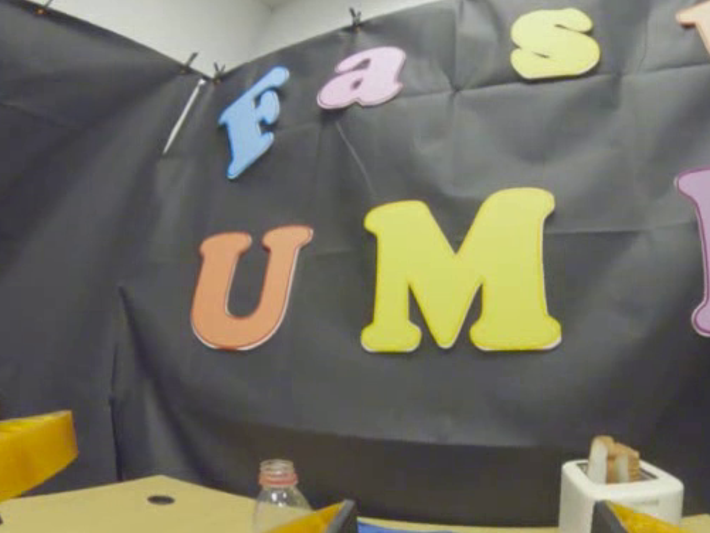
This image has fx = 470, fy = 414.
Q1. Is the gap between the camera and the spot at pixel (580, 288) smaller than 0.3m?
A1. No

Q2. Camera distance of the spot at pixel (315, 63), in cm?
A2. 129.8cm

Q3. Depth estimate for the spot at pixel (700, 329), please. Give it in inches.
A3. 20.1in

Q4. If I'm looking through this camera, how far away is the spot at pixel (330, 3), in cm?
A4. 229.3cm

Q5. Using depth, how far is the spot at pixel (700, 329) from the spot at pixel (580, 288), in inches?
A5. 8.1in

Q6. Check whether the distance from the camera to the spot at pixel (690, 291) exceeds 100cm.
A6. No

